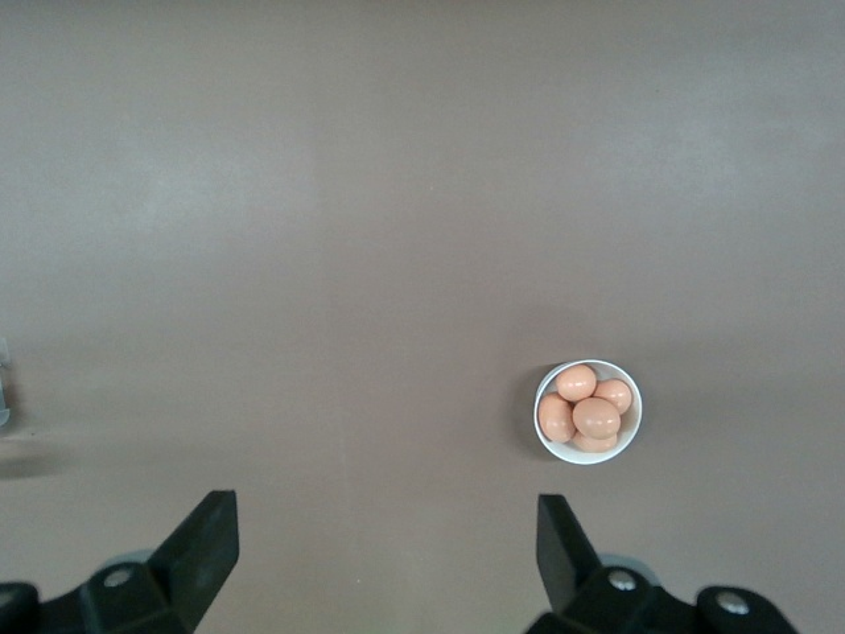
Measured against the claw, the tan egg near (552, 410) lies right.
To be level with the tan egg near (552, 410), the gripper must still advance 388 mm.
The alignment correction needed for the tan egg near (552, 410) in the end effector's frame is 153 mm right and 86 mm down.
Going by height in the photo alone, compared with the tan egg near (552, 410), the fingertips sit lower.
